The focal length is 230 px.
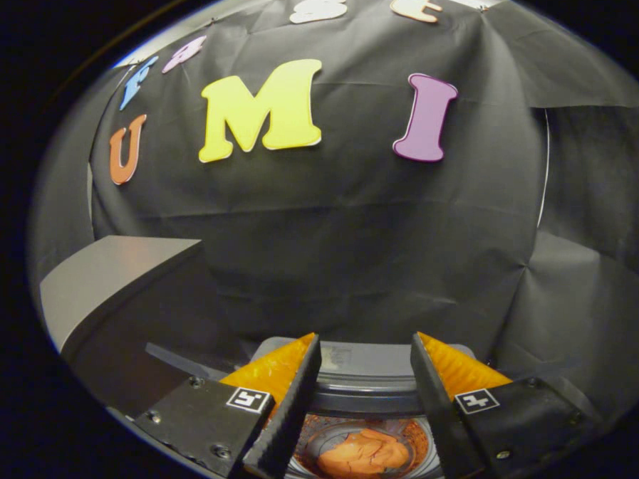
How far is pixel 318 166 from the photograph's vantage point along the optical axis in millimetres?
562

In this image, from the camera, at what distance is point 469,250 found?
55.2 centimetres

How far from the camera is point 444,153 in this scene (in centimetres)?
50.9

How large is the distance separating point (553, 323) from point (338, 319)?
0.706 meters

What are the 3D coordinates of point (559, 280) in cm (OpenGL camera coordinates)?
(57.1, -11.3, -31.1)

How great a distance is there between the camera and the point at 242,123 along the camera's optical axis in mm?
509

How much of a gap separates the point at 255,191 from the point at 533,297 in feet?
2.733

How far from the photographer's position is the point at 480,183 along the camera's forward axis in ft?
1.596

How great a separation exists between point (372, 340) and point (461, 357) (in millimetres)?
833

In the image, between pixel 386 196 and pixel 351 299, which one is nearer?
pixel 386 196

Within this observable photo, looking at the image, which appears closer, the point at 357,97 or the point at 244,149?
the point at 357,97

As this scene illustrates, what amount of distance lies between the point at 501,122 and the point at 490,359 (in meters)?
0.858

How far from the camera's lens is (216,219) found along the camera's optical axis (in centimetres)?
65.6

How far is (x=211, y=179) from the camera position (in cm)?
60.0

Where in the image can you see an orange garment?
(362, 455)

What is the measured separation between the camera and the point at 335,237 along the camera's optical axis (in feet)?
2.120

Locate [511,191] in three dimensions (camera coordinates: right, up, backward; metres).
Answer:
(0.481, 0.155, -0.423)

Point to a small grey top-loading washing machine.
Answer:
(359, 377)
